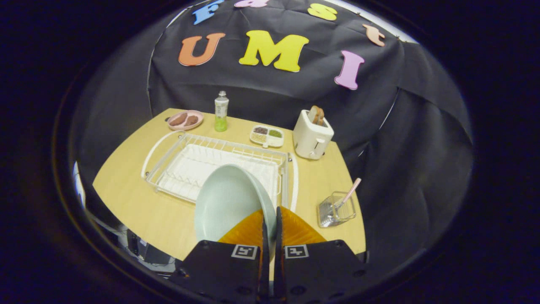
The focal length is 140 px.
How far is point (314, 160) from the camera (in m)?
0.619
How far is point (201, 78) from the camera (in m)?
0.616
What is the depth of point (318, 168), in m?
0.580
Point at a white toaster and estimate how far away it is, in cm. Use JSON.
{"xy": [312, 135], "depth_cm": 52.7}
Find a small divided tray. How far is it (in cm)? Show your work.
Location: (267, 136)
Edge pixels: (250, 133), (283, 141)
Apparent span = √((283 - 250)² + (141 - 133)²) = 34 px
Real span ≈ 17.2 cm
Distance from the camera = focal length × real span / apparent span = 140 × 17.2 / 34 = 70.8 cm
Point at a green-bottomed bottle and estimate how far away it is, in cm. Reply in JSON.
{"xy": [221, 111], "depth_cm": 54.0}
